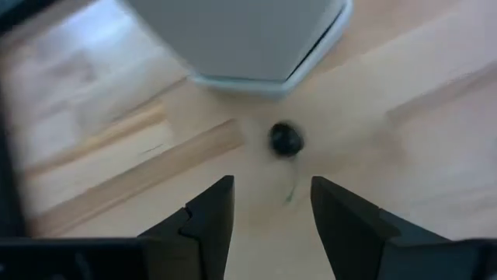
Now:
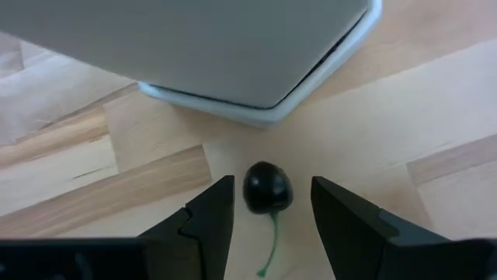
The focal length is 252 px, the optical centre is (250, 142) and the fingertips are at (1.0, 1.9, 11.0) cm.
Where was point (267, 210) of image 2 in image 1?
[285, 156]
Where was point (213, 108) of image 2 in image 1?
[241, 87]
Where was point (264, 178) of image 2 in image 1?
[281, 134]
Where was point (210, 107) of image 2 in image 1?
[239, 86]
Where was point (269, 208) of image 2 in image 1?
[286, 155]
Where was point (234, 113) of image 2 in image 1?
[257, 88]
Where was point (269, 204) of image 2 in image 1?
[286, 152]
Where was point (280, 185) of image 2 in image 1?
[293, 137]
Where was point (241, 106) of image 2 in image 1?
[261, 82]
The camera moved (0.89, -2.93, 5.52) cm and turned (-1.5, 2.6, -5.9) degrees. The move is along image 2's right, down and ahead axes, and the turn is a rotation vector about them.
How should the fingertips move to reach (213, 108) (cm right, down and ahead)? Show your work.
In image 1: (241, 87)
Lens distortion: small
With the camera's turn undone = (241, 87) rotated by (1.5, -2.6, 5.9) degrees = (236, 79)
Parallax in y = 79 - 108 = -29 px
Pixels from centre = 79 - 142 = -63 px
Depth = (focal length * move down - pixels from centre * move ahead) / parallax = (252 * (-2.93) - (-63) * 5.52) / (-29) = (-738.36 - (-347.76)) / (-29) = -390.6 / (-29) = 13.5 cm
Right of the camera = (x - centre x) * depth / focal length = (213 - 250) * 13.5 / 252 = -2.0 cm
Down from the camera = (y - centre y) * depth / focal length = (108 - 142) * 13.5 / 252 = -1.8 cm
From the fingertips = (right, down, depth) - fingertips = (-2.0, -1.8, 13.5) - (1.0, 1.9, 11.0) = (-3.0, -3.7, 2.5) cm
Between the fingers? no
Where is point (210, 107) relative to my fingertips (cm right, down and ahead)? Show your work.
In image 1: (239, 86)
Lens distortion: small
With the camera's turn undone = (239, 86) rotated by (1.5, -2.6, 5.9) degrees = (234, 77)
Parallax in y = 77 - 107 = -30 px
Pixels from centre = 77 - 142 = -65 px
Depth = (focal length * move down - pixels from centre * move ahead) / parallax = (252 * (-2.93) - (-65) * 5.52) / (-30) = (-738.36 - (-358.8)) / (-30) = -379.56 / (-30) = 12.7 cm
Right of the camera = (x - centre x) * depth / focal length = (210 - 250) * 12.7 / 252 = -2.0 cm
Down from the camera = (y - centre y) * depth / focal length = (107 - 142) * 12.7 / 252 = -1.8 cm
From the fingertips = (right, down, depth) - fingertips = (-2.0, -1.8, 12.7) - (1.0, 1.9, 11.0) = (-3.0, -3.7, 1.7) cm
Between the fingers? no
